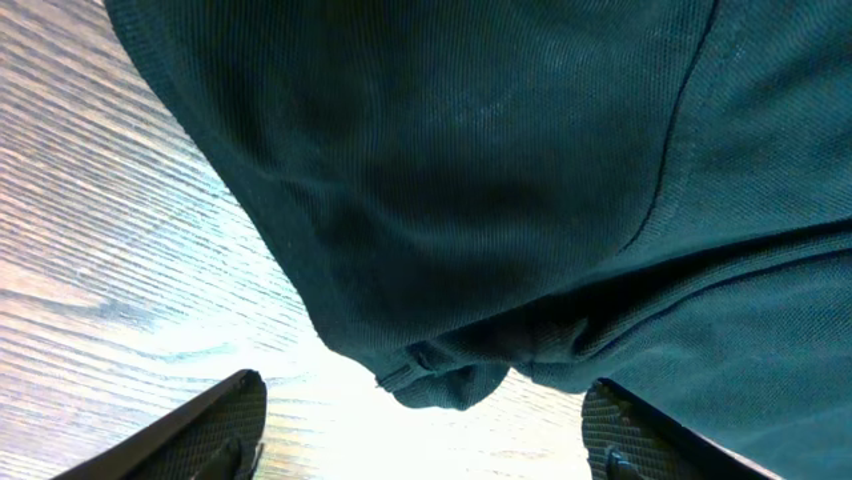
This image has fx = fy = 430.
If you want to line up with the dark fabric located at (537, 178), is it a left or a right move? Right
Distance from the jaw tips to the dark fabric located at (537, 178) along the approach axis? Roughly 31 mm
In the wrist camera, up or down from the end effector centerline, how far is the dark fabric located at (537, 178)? Up 40 mm
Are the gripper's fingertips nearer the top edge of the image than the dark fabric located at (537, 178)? No
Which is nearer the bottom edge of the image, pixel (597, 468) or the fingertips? Pixel (597, 468)
